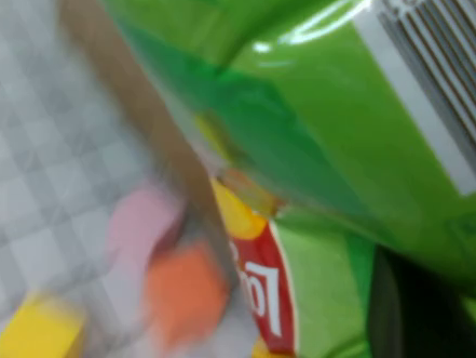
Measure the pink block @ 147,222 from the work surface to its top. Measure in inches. 1.4
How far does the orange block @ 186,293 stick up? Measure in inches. 1.4
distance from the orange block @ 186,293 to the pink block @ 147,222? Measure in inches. 1.9
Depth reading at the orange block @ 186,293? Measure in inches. 14.2
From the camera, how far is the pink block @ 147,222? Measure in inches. 15.2
